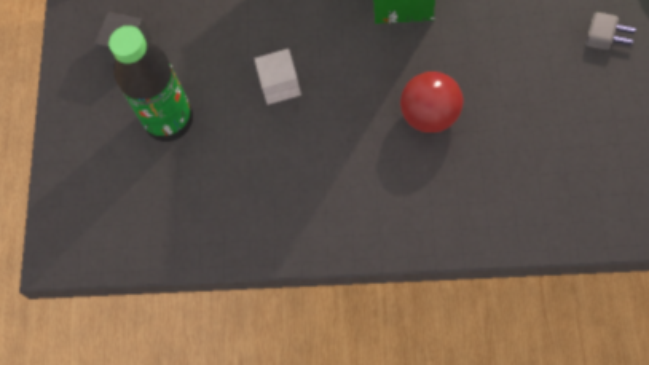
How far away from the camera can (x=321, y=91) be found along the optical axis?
3.035ft

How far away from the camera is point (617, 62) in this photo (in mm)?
908

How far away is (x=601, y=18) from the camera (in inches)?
35.68

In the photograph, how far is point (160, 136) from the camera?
90.8 cm

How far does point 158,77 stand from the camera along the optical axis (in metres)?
0.82
